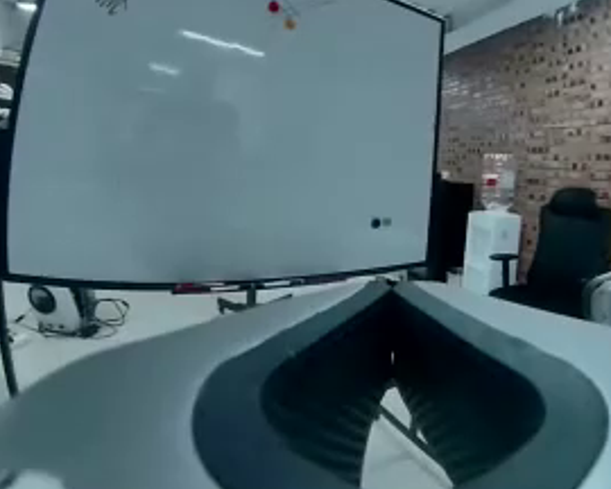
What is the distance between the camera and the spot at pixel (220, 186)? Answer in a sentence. The image puts the spot at pixel (220, 186) at a depth of 0.85 m.
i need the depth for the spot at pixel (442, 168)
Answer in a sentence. The spot at pixel (442, 168) has a depth from the camera of 3.36 m.
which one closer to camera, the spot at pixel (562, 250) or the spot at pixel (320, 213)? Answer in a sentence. Out of the spot at pixel (562, 250) and the spot at pixel (320, 213), closest to the camera is the spot at pixel (320, 213).
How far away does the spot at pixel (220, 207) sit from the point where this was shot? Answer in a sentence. The spot at pixel (220, 207) lies at roughly 0.87 m from the camera.
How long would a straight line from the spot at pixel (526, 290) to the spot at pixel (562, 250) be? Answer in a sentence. The spot at pixel (562, 250) lies at a distance from the spot at pixel (526, 290) of about 0.35 m.
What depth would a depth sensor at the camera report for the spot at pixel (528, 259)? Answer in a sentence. The distance between the lens and the spot at pixel (528, 259) is 2.32 m.
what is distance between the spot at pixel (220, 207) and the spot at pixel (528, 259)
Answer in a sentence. The distance separating the spot at pixel (220, 207) and the spot at pixel (528, 259) is roughly 2.38 m.
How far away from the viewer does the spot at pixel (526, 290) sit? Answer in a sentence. Looking through the camera, the spot at pixel (526, 290) is about 1.89 m away.
